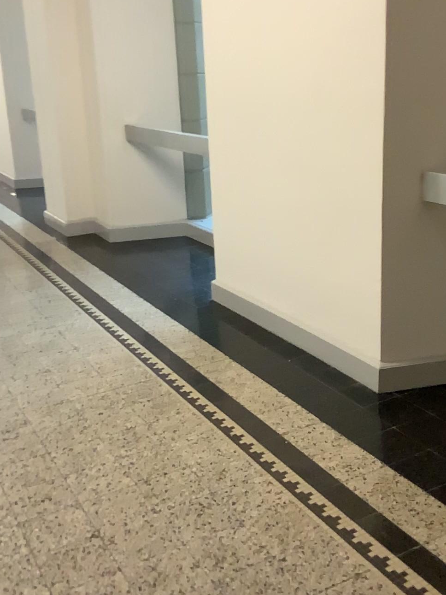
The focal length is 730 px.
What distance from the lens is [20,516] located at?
2.48 m

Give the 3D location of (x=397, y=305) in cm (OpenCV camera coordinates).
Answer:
(75, 4, 311)

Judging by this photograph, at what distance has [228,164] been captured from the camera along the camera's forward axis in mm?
4082

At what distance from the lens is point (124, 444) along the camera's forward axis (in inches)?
114

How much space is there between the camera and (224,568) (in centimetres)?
217

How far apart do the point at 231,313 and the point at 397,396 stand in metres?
1.37

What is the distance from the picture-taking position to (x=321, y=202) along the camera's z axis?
3.35 m

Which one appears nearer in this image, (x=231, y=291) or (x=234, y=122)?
(x=234, y=122)

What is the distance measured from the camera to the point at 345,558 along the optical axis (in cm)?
217

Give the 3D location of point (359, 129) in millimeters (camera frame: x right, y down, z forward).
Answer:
(565, -696, 2991)

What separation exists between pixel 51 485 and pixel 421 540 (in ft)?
4.19

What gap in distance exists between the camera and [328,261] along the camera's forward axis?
133 inches

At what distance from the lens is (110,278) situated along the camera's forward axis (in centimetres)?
499

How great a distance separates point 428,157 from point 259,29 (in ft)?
3.81

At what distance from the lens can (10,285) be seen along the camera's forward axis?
4.94 metres

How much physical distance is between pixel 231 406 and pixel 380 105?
4.56ft

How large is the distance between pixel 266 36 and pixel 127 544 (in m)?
2.40

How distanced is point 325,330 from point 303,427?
0.69 metres

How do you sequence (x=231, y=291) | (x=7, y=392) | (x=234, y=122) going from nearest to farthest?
(x=7, y=392) → (x=234, y=122) → (x=231, y=291)

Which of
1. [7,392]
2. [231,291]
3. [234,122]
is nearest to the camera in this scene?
[7,392]

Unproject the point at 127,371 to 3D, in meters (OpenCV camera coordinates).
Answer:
(-0.45, 0.35, 3.57)

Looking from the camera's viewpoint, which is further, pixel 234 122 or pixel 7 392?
pixel 234 122
